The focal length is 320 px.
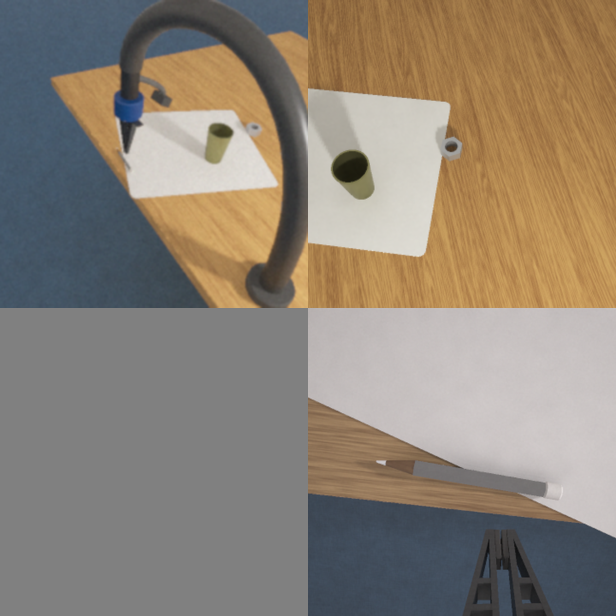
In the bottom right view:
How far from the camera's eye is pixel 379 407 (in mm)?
155

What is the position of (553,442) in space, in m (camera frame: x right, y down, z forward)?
(0.047, -0.010, 0.159)

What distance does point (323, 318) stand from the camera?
0.137 metres

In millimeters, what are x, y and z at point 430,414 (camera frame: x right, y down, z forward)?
(-15, -23, 155)

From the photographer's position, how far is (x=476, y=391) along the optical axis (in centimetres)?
14.8

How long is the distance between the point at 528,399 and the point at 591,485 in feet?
0.202

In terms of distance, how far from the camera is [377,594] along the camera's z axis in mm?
1158

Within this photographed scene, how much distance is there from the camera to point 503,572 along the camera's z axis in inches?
42.30

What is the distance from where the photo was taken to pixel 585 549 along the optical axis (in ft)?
3.306

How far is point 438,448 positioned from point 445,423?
0.015m

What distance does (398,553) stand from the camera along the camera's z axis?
105.1cm

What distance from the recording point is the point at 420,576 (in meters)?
1.101

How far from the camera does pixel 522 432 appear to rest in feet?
0.515

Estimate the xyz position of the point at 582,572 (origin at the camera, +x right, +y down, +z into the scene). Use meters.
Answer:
(0.409, 0.378, 1.061)
